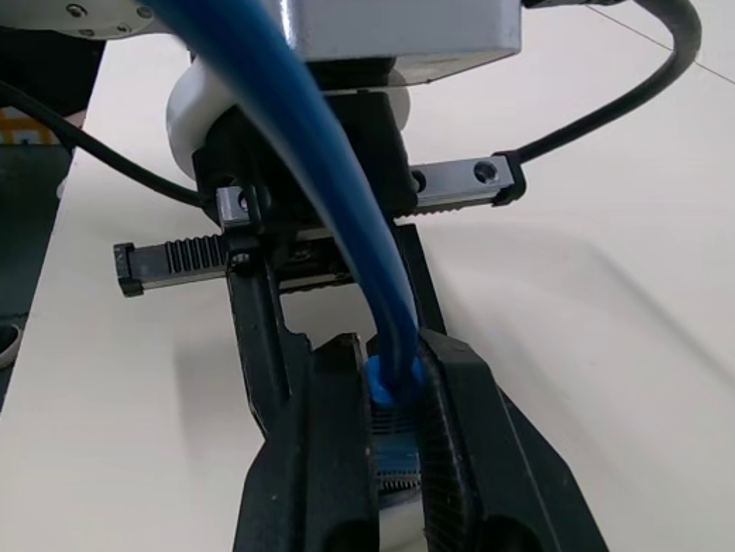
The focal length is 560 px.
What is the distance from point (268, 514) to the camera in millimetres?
59

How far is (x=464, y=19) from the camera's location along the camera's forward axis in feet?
0.282

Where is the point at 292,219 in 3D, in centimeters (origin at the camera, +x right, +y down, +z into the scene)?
(-1.6, -1.2, 11.9)

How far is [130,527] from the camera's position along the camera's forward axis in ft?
0.469

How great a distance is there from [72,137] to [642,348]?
0.205 meters

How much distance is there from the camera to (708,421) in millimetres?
178

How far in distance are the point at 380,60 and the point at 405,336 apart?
43 mm

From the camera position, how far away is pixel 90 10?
158 mm

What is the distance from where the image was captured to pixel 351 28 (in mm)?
82

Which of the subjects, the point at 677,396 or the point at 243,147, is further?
the point at 677,396

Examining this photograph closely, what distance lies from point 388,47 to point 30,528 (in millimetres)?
150

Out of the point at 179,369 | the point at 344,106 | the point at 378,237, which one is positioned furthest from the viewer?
the point at 179,369

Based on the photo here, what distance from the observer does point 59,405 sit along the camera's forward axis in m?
0.168

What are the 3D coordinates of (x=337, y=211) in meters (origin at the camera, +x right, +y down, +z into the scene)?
(-0.003, -0.007, 0.060)

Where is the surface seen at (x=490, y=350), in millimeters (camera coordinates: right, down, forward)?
(42, 26, 193)

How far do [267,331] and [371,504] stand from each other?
0.068 metres

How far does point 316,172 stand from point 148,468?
132 mm

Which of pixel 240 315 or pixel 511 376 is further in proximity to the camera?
pixel 511 376

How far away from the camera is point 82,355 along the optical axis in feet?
0.601

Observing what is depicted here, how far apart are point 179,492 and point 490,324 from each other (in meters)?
0.117

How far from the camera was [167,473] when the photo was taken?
155 mm

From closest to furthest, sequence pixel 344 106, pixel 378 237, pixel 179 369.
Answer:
pixel 378 237 < pixel 344 106 < pixel 179 369
